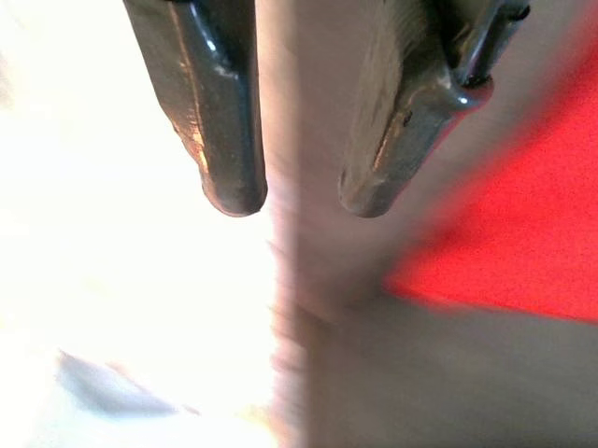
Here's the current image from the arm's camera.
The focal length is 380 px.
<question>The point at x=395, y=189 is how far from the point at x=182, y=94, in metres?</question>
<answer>0.049 m</answer>
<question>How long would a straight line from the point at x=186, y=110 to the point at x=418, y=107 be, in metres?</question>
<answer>0.037 m</answer>
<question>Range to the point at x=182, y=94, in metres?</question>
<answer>0.058 m</answer>
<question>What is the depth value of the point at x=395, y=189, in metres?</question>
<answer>0.084 m</answer>
